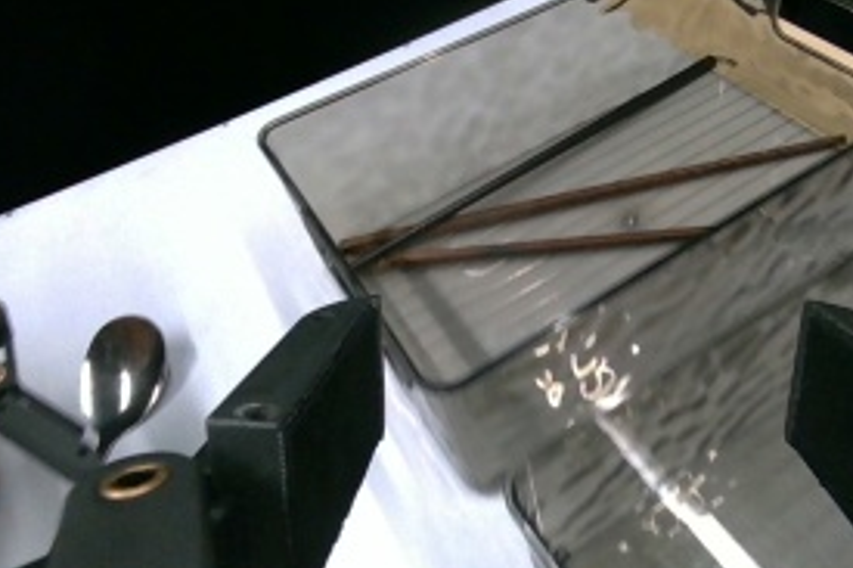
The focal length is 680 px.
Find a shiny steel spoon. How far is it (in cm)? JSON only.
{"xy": [125, 367], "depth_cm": 27.2}
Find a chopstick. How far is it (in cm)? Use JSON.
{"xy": [578, 197], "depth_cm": 32.4}
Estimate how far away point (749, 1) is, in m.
0.352
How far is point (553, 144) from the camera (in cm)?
35.7
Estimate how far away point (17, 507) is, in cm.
25.9
